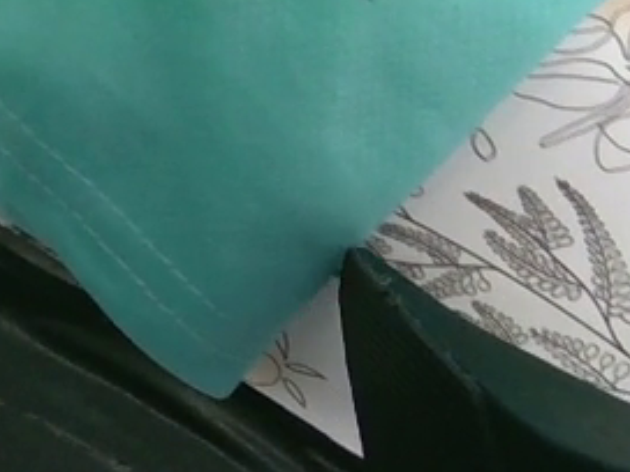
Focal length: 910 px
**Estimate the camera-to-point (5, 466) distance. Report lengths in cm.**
about 18.9 cm

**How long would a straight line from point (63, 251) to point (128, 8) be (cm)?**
about 4.8 cm

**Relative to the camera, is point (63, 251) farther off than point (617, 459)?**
yes

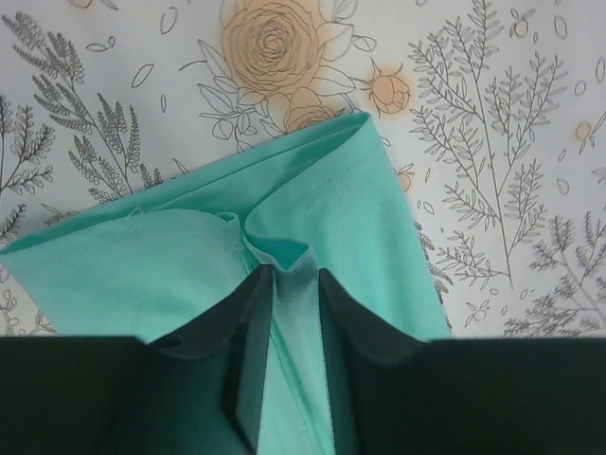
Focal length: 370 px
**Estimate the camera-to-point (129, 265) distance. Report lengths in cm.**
about 18.0 cm

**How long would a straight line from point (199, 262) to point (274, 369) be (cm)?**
about 7.7 cm

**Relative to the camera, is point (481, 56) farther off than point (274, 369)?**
no

